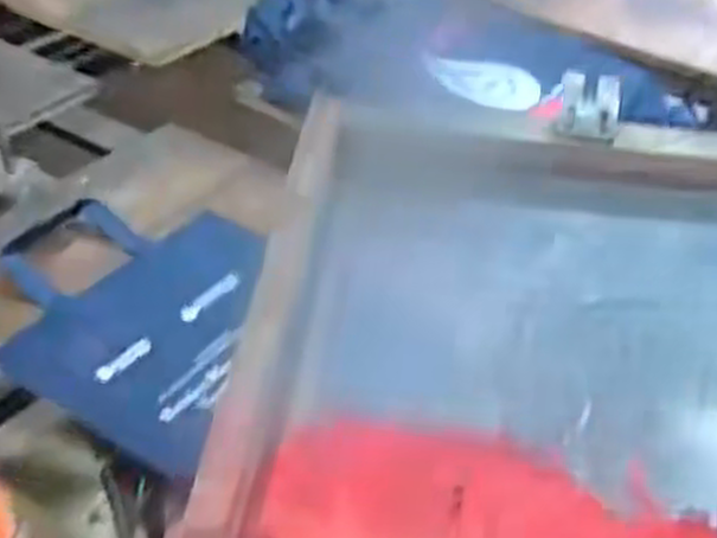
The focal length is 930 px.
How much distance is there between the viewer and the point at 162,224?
121.0 centimetres

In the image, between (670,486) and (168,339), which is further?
(168,339)

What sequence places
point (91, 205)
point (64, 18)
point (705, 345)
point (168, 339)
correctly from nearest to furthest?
1. point (705, 345)
2. point (168, 339)
3. point (91, 205)
4. point (64, 18)

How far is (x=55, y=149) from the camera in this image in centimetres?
146.5

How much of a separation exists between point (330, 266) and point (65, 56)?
115.6 centimetres

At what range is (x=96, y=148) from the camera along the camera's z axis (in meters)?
1.481

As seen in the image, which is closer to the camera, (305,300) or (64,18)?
(305,300)

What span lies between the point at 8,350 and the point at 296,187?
45.9 centimetres

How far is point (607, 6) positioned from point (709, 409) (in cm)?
126.0

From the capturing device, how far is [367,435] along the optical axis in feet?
2.100

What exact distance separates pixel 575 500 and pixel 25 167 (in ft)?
3.266

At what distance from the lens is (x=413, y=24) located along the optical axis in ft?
4.750

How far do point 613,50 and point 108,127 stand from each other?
31.22 inches

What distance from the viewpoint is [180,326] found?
1.060 m

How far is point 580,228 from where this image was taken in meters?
0.755

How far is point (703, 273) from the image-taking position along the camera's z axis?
0.715 metres

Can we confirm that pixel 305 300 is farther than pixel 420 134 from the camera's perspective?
No

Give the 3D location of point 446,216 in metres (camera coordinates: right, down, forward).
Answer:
(0.073, -0.044, 0.764)

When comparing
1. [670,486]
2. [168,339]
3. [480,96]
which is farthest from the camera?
[480,96]

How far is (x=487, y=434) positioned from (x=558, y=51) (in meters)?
0.911

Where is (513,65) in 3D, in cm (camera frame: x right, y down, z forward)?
(23.5, -30.9, 138.6)

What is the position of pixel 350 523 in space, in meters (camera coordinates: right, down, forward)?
(-0.003, 0.164, 0.616)

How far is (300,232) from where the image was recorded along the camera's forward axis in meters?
0.749
